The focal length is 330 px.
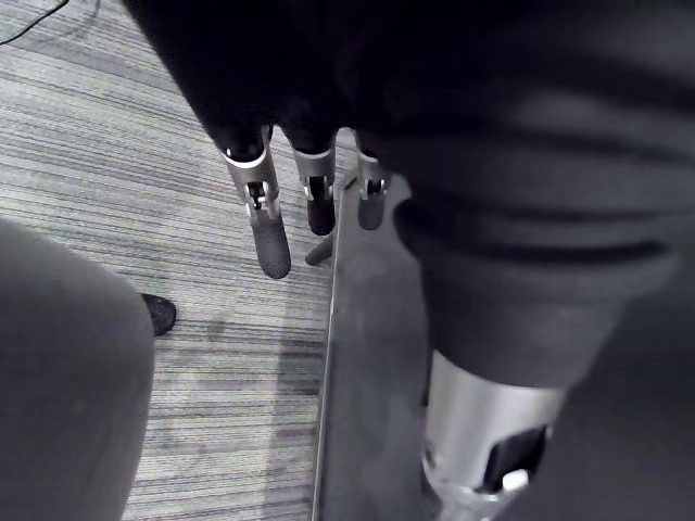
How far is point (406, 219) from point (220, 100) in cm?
5.8

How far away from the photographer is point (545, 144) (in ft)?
0.152

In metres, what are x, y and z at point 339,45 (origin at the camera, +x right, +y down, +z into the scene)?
(-0.003, -0.040, 0.058)

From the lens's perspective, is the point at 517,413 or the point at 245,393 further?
the point at 245,393

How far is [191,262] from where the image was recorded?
53.8cm

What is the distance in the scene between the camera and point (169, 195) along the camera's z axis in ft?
1.761

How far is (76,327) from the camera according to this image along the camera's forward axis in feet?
0.454

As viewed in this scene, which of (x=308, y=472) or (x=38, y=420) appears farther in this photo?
(x=308, y=472)

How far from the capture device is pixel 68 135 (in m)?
0.492

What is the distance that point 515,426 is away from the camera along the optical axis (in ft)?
0.215

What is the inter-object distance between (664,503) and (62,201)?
67.6 cm

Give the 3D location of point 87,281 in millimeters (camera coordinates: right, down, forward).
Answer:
(-132, 5, 161)

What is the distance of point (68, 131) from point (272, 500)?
66.2cm

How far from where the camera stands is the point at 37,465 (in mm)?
113

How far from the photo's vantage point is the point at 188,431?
0.510 meters

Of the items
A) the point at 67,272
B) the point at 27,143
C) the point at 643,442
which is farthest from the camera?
the point at 27,143

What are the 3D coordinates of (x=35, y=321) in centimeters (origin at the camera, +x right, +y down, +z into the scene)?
(-11.8, 1.9, 12.0)

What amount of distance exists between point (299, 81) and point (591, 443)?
0.527 ft

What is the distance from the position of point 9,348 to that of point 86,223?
0.489 metres

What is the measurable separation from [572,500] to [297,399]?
507 mm

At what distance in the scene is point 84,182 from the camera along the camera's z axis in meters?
0.494

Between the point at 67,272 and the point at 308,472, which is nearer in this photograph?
the point at 67,272

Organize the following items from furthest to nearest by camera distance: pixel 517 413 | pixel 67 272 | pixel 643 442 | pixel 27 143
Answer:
pixel 27 143 > pixel 67 272 > pixel 643 442 > pixel 517 413
